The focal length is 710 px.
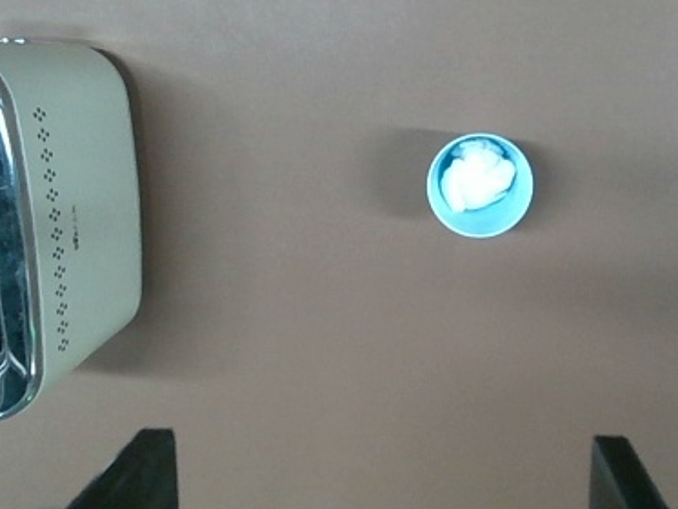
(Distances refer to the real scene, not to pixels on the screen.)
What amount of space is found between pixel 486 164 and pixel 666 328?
8.75 inches

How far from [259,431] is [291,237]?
0.626 feet

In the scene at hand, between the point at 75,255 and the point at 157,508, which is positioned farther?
the point at 75,255

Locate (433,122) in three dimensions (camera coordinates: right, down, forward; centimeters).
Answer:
(7.9, -10.9, 57.5)

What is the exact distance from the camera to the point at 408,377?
0.641m

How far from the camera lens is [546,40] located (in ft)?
1.776

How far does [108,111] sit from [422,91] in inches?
9.70

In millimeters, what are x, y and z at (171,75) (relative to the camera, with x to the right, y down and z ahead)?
(-138, -150, 599)

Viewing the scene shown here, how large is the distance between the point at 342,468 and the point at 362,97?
343 millimetres

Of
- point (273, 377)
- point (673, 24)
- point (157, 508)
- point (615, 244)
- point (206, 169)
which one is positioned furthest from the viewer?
point (273, 377)

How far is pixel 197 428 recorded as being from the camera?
27.08 inches

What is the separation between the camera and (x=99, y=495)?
0.130m

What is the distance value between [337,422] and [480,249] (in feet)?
0.689

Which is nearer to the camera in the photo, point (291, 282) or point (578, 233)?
point (578, 233)

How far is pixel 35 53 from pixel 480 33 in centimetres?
32.7

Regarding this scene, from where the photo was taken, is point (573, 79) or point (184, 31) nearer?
point (573, 79)

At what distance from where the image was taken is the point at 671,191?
0.557 metres

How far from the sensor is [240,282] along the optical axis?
641 mm

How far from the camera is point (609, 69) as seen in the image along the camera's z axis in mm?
539

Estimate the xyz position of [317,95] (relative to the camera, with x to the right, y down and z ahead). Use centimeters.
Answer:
(-1.7, -13.2, 58.4)

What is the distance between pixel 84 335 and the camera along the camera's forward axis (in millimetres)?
549

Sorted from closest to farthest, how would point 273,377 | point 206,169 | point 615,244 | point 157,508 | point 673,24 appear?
1. point 157,508
2. point 673,24
3. point 615,244
4. point 206,169
5. point 273,377

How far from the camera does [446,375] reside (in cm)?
63.5
